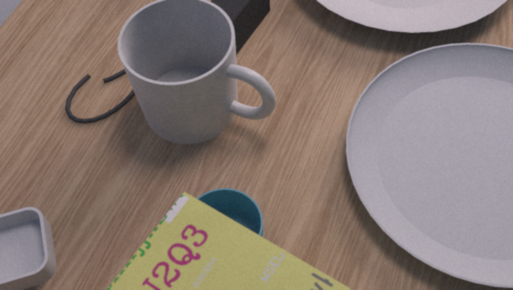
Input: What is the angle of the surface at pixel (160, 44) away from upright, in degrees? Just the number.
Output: 3
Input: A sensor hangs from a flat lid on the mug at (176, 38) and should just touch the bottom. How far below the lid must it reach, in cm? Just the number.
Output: 7.5
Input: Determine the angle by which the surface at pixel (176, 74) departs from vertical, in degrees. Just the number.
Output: 90
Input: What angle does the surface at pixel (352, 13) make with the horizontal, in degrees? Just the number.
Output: 26
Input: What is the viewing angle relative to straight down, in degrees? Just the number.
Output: 32
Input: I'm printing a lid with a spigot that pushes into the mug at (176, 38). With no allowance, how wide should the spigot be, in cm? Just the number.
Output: 8.0
